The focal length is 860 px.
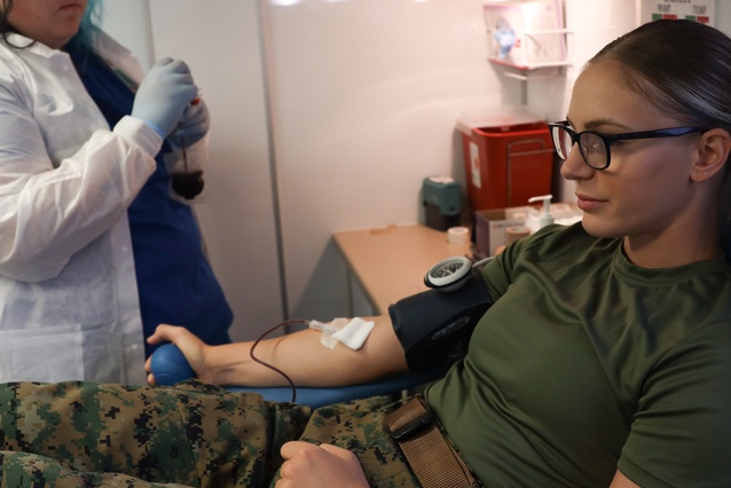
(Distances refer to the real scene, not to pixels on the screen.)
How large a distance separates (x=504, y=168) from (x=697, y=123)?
130 cm

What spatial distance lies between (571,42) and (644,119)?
1.21m

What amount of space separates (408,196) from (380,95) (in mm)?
329

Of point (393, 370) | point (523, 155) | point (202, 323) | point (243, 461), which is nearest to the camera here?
point (243, 461)

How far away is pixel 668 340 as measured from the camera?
1.13 m

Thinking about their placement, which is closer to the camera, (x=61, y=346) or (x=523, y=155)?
(x=61, y=346)

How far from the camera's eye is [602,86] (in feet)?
3.92

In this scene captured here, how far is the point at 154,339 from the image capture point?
5.74 ft

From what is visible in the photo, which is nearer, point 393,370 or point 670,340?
point 670,340

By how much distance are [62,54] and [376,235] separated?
1161mm

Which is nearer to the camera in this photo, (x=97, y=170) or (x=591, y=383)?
(x=591, y=383)

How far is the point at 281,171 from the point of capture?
2604 mm

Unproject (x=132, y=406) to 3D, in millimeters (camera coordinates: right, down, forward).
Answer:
(-362, 252, 1333)

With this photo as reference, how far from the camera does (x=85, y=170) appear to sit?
160 cm

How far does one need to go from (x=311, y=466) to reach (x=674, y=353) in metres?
0.52

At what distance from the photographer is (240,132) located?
2.53m

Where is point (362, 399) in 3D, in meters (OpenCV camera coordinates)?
(-0.01, 0.29, 1.61)

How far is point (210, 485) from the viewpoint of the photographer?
1350 mm

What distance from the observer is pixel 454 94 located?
2645 mm

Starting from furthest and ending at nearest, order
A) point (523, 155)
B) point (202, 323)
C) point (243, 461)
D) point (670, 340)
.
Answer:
point (523, 155), point (202, 323), point (243, 461), point (670, 340)

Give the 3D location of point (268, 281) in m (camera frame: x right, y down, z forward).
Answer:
(-0.30, 0.12, 2.70)

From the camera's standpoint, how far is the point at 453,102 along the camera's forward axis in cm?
265

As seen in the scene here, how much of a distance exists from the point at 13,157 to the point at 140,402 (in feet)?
1.83
